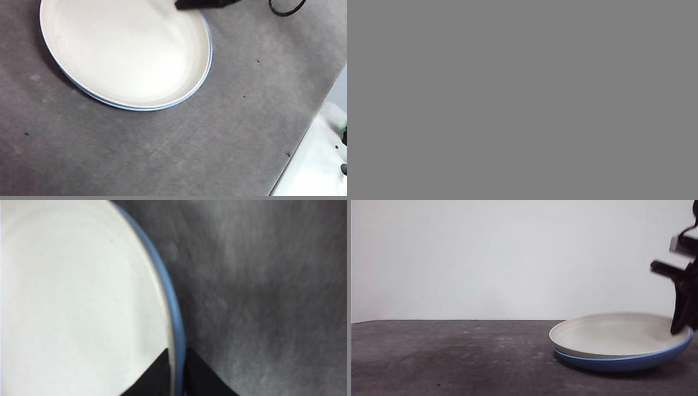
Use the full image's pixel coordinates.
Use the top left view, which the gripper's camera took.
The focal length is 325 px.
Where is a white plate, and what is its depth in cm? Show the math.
Location: (118, 34)
Edges: (43, 38), (209, 38)
Size in pixels = 209 − 43 = 166 px
Real size ≈ 21.1 cm
Distance from the camera = focal length × real size ÷ size in pixels = 325 × 21.1 ÷ 166 = 41.3 cm
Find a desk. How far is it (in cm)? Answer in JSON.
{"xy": [191, 153], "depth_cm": 40.6}
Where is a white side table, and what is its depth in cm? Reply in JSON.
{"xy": [301, 188], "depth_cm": 45.2}
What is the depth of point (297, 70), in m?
0.553
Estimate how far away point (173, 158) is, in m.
0.393
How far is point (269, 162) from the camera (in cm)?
45.0
